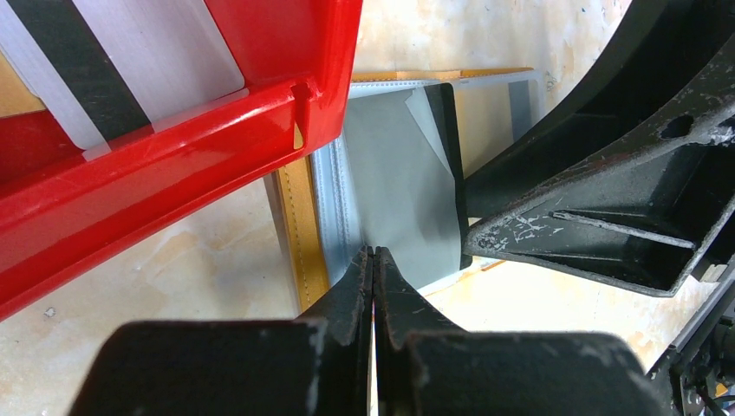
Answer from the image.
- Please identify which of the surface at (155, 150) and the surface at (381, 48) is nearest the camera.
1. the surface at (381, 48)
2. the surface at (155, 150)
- 2
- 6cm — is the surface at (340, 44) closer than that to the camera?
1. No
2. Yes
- 1
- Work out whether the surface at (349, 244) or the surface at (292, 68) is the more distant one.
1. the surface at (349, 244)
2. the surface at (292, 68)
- 1
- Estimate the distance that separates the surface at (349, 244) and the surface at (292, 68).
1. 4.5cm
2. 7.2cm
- 2
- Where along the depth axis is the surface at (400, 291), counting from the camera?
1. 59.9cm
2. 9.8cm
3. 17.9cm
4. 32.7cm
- 2
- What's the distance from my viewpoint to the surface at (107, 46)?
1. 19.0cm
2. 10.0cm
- 2
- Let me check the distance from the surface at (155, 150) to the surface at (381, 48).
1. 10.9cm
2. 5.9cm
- 1
